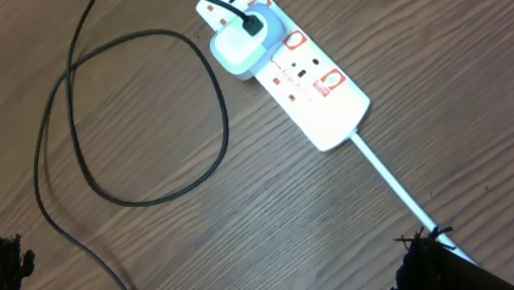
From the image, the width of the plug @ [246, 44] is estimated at 2.6 inches.
